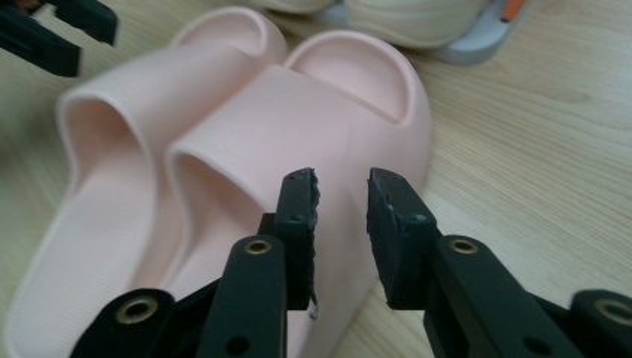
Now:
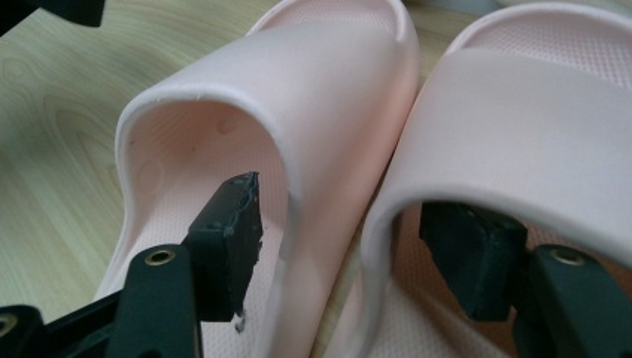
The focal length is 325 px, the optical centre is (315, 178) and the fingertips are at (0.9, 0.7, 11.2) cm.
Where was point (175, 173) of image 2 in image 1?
[109, 146]
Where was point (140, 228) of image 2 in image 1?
[84, 181]
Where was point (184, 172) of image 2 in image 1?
[116, 146]
